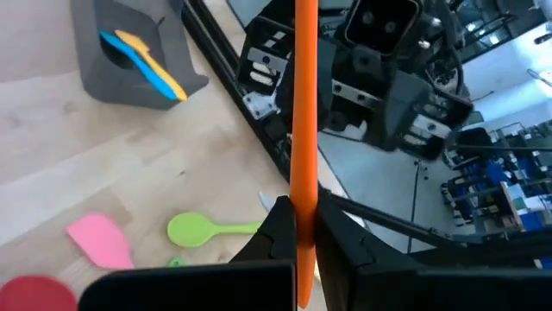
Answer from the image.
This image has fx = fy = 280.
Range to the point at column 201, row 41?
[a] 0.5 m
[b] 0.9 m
a
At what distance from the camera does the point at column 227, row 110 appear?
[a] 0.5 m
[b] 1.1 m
a
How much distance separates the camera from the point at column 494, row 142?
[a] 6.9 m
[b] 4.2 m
b
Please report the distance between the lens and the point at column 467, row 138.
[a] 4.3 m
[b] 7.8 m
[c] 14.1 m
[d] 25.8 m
a
